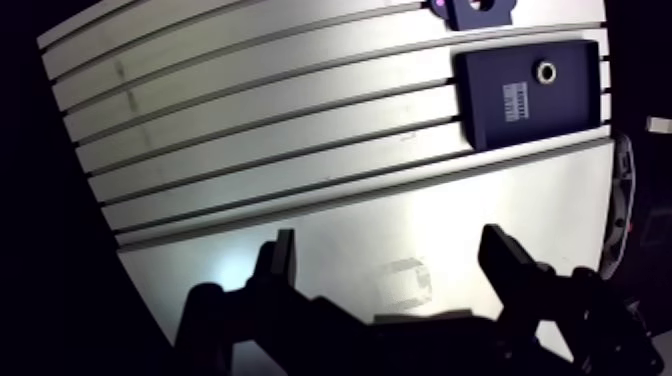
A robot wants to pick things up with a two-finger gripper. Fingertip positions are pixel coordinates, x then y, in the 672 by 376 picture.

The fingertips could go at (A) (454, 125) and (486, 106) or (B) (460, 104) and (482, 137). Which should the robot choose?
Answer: A

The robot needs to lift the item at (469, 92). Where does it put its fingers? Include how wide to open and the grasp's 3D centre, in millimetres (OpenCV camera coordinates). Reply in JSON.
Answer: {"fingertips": [[528, 36], [531, 57]], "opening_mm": 28, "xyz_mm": [269, -188, 418]}

